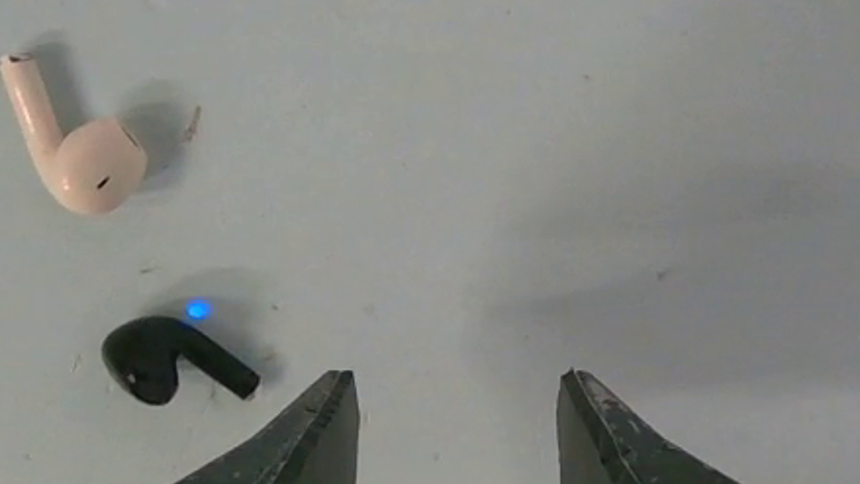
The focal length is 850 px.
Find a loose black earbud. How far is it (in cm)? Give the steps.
Pixel: (155, 357)
Endpoints: (104, 360), (238, 360)
Apparent span = 238 - 104 = 134 px
True span ≈ 2.6 cm
Distance = focal length × true span / apparent span = 850 × 2.6 / 134 = 16.5 cm
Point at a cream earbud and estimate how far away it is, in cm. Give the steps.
Pixel: (77, 155)
Endpoints: (4, 55), (122, 203)
Apparent span = √((122 - 4)² + (203 - 55)²) = 189 px
True span ≈ 3.3 cm
Distance = focal length × true span / apparent span = 850 × 3.3 / 189 = 14.8 cm
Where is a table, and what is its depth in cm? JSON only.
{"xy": [798, 53], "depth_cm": 18.9}
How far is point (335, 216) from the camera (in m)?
0.174
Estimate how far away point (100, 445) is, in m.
0.175
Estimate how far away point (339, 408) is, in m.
0.123
